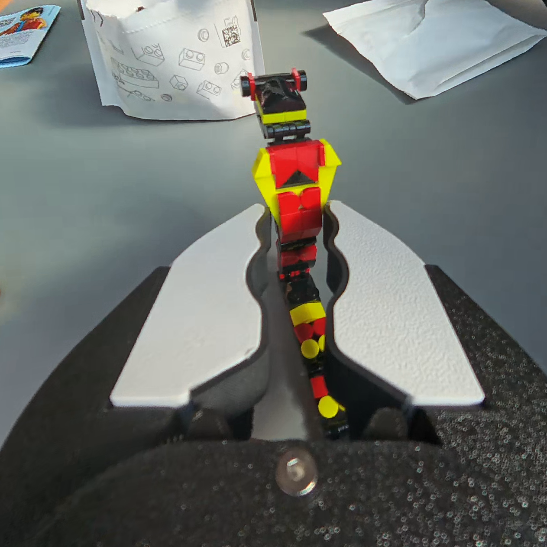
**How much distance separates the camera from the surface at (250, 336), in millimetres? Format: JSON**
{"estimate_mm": 78}

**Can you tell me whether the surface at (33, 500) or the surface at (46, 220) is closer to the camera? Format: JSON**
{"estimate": "surface at (33, 500)"}

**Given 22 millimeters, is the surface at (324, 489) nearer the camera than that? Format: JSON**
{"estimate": false}

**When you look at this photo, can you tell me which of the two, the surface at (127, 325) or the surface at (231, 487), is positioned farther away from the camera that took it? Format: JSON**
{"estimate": "surface at (127, 325)"}

